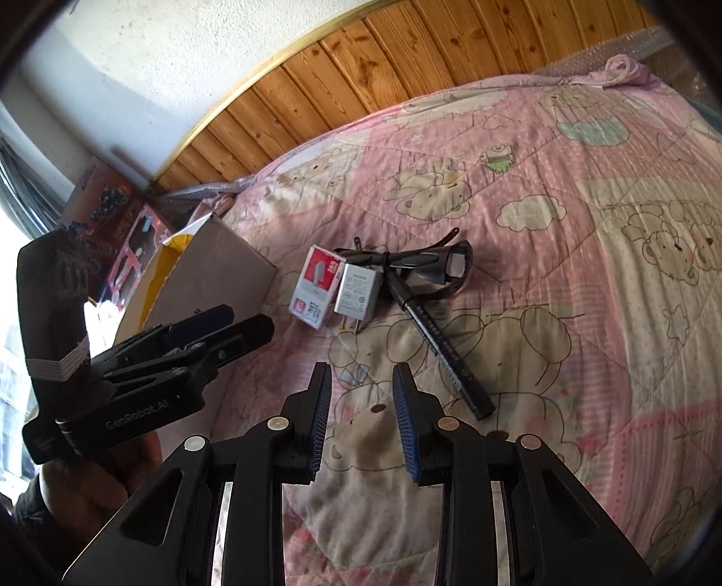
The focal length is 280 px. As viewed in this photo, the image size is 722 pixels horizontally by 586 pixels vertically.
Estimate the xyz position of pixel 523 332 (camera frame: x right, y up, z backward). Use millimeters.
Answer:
(113, -23, -164)

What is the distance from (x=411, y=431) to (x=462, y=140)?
36.3 cm

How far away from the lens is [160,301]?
231 millimetres

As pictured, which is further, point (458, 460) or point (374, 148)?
point (374, 148)

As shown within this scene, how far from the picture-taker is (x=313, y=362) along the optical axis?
248 mm

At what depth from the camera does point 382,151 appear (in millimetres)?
392

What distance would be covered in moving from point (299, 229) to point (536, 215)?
0.310 meters

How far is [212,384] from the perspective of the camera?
0.281 metres

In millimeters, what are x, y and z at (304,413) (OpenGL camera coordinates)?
(-17, -38, -86)

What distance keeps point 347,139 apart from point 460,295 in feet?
1.412

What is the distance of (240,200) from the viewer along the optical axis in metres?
0.639

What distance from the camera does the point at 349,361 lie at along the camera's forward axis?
0.749 ft

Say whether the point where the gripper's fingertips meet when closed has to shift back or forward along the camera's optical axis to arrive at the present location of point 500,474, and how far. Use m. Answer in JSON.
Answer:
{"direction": "back", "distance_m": 0.064}

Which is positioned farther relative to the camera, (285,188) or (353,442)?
(285,188)

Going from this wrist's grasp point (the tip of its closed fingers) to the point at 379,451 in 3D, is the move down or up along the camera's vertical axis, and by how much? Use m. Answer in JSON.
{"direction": "down", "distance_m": 0.070}

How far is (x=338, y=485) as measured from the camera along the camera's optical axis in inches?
6.75

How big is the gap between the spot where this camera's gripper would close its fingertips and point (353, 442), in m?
0.089

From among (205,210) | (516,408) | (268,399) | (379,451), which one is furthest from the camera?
(205,210)

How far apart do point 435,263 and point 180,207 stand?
0.884 metres

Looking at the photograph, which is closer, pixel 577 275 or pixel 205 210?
pixel 577 275

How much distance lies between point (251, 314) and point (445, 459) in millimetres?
303

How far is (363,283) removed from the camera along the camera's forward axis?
228 mm

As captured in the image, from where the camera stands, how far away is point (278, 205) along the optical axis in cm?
47.7

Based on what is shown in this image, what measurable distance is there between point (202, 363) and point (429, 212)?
24.4 cm

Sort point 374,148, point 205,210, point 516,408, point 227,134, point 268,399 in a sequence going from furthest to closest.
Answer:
point 205,210, point 227,134, point 374,148, point 268,399, point 516,408

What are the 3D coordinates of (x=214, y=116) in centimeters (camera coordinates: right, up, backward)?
(-34.5, 44.0, -50.2)

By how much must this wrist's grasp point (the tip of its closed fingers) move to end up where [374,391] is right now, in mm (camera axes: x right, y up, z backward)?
(12, -33, -73)
